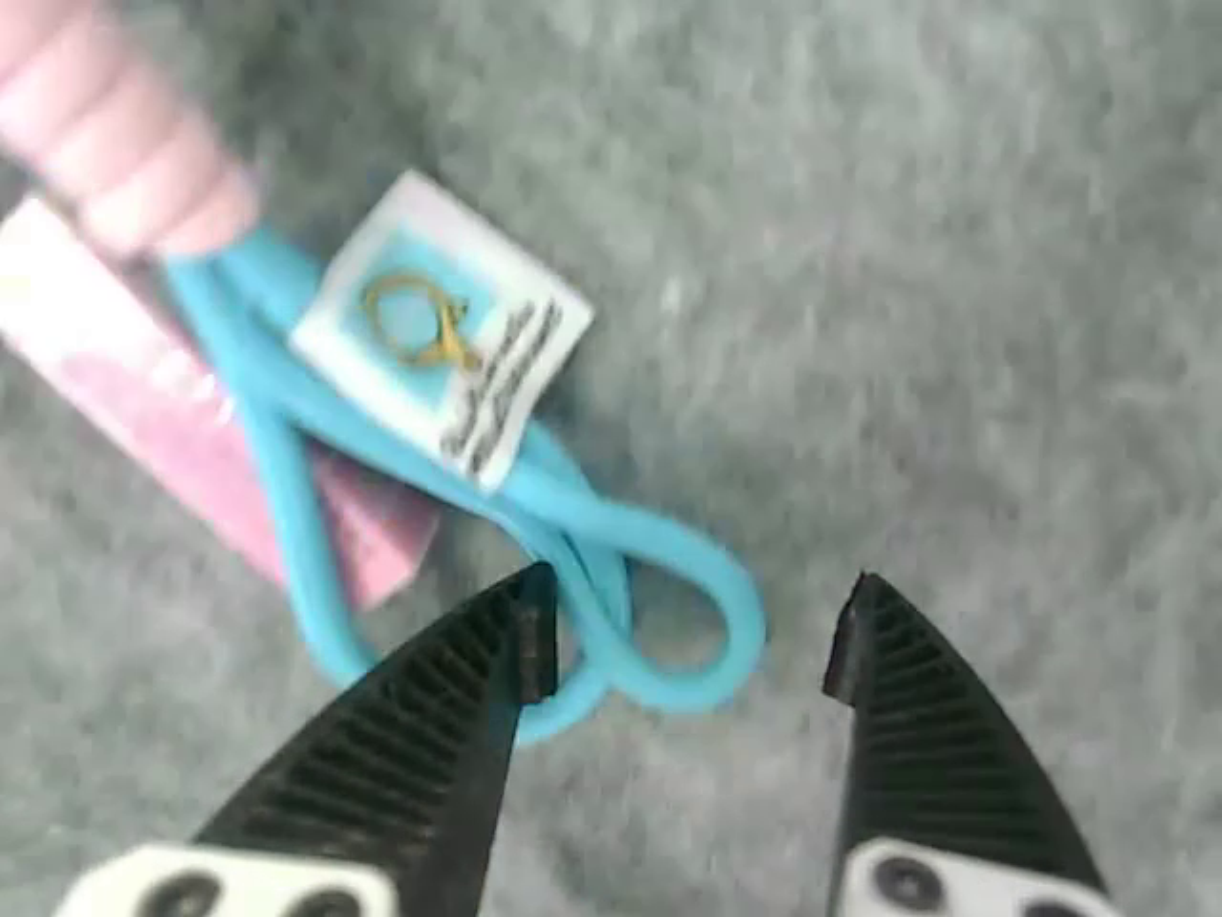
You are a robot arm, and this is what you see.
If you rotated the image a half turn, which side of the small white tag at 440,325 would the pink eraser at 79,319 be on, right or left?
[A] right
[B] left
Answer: A
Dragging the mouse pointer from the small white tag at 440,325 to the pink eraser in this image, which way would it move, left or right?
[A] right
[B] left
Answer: B
